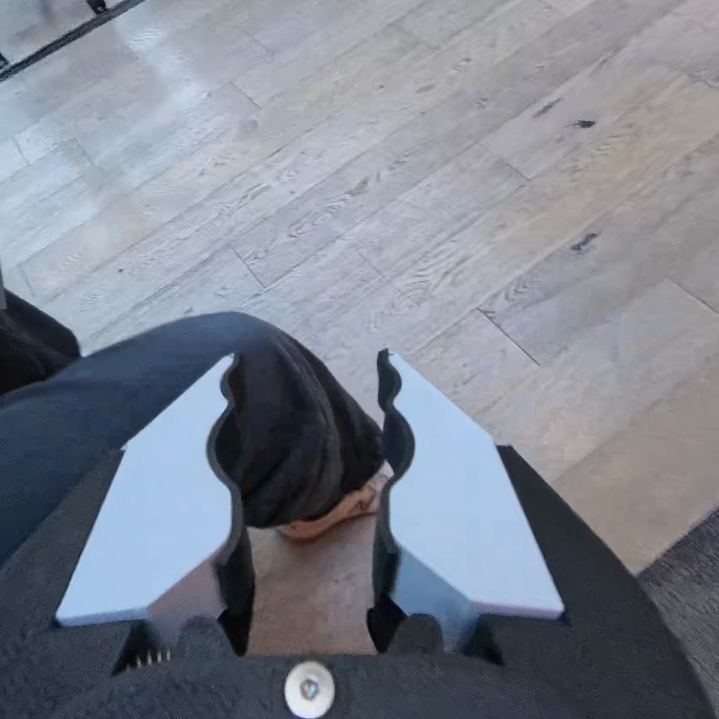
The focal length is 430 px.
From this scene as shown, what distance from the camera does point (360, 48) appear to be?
1.269 m

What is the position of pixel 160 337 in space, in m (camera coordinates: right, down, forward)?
(-0.110, -0.011, 0.224)

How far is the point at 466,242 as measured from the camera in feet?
3.147

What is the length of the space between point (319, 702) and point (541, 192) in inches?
43.33

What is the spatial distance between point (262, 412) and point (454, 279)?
75.4cm

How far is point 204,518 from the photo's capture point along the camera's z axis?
7.2 cm

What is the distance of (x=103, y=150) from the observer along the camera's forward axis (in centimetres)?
118.6

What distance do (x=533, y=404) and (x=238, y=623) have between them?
2.177 feet

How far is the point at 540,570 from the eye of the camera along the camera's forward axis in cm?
6.8

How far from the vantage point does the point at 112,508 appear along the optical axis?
0.237ft

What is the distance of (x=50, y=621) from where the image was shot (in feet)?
0.176

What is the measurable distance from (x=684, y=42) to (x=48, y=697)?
157.2 centimetres

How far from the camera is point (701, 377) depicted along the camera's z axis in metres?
0.802

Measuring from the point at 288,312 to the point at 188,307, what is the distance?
9.18 inches

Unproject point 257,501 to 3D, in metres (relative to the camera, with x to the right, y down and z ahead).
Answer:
(-0.065, 0.090, 0.252)

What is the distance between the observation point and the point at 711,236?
923 mm

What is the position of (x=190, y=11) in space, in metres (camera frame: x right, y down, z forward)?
(-0.561, -1.118, 1.433)

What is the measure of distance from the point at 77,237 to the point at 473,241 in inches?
38.20
